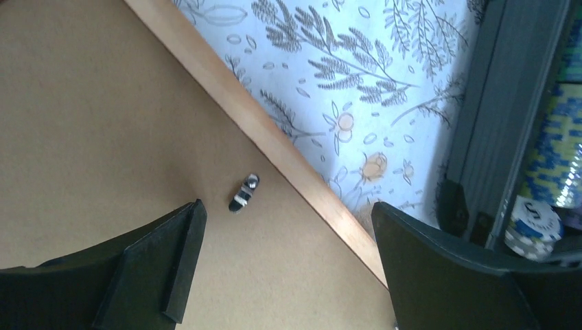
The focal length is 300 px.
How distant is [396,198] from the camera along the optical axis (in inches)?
8.21

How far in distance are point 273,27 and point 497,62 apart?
13.3cm

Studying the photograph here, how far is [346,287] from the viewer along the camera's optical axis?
0.669 ft

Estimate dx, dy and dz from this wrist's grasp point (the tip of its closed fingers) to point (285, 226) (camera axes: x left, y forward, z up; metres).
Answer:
(0.002, 0.026, -0.016)

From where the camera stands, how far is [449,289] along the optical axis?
77 mm

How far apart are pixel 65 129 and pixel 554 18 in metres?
0.24

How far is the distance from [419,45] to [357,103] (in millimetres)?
53

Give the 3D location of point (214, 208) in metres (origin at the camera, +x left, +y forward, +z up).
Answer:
(0.042, 0.158, -0.022)

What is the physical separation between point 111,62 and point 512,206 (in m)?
0.23

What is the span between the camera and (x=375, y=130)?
0.19 meters

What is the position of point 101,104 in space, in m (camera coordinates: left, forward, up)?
(0.083, 0.128, 0.028)

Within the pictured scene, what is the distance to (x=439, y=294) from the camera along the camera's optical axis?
0.08m

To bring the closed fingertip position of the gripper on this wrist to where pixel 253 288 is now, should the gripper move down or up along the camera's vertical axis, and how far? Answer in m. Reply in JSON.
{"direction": "down", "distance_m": 0.054}

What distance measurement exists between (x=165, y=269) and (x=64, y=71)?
0.301 feet

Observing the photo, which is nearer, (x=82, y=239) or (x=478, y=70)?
(x=82, y=239)

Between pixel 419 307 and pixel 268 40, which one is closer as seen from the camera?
pixel 419 307

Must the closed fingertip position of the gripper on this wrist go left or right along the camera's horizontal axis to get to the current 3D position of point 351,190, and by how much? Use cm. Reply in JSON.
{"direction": "right", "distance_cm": 4.1}

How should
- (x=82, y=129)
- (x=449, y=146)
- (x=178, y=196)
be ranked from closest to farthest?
(x=82, y=129) → (x=178, y=196) → (x=449, y=146)

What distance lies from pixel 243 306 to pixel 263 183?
0.08m

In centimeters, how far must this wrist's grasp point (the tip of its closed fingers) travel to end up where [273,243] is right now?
3.7

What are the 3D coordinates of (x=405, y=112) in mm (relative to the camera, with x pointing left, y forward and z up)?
(-73, 190, 36)

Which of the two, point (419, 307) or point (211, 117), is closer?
point (419, 307)

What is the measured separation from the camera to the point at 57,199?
0.13 meters

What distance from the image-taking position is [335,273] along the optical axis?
19.7 cm

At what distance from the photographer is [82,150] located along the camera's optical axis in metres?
0.13

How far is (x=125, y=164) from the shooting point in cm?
13.8

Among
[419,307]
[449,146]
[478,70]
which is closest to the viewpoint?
[419,307]
